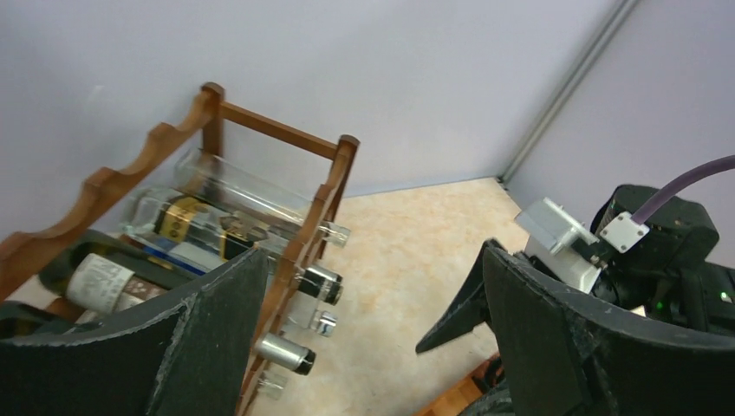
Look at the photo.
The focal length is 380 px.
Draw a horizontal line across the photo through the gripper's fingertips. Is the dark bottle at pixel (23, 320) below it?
Yes
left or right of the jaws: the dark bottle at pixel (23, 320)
Left
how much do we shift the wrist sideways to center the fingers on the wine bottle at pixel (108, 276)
10.3 inches to the left
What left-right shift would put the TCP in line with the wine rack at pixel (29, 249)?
10.7 inches to the left
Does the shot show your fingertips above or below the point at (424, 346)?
Above
